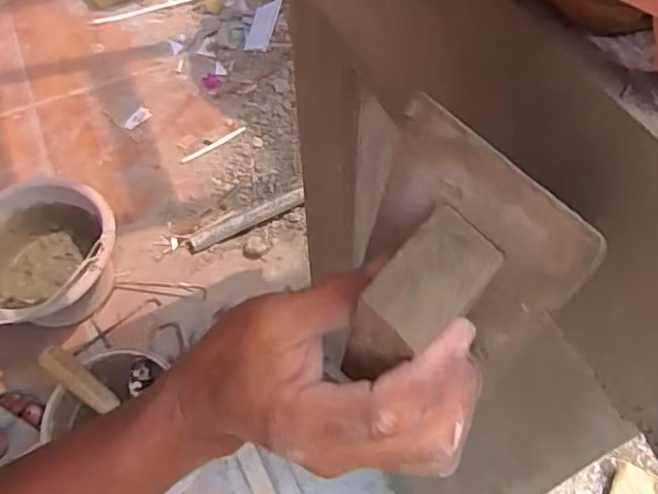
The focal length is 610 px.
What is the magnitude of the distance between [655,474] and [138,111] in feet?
3.743

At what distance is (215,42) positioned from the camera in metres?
1.346

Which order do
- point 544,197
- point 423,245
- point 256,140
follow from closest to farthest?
1. point 544,197
2. point 423,245
3. point 256,140

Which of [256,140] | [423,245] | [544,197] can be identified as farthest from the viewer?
[256,140]

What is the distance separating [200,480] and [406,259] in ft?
2.582

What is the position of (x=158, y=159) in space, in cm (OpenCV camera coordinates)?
(-33.5, -17.4, 120.4)

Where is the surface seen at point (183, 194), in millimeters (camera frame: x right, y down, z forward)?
(-276, -101, 1159)

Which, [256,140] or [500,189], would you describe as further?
[256,140]

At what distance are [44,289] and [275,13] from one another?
0.777 m

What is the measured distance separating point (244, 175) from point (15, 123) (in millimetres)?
487

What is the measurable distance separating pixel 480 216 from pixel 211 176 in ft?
3.345

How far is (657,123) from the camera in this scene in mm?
174

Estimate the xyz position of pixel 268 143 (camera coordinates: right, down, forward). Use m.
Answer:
(-0.119, -0.207, 1.199)

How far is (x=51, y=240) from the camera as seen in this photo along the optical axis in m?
1.060

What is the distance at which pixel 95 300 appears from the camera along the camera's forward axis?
105.3 cm

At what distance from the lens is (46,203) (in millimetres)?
1013

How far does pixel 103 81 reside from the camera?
1.299 m

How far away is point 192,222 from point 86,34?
57.9 centimetres

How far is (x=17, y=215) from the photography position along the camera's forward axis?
3.340 ft

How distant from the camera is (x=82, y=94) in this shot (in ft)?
4.199

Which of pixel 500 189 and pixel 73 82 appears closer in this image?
pixel 500 189

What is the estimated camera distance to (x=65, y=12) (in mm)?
1401
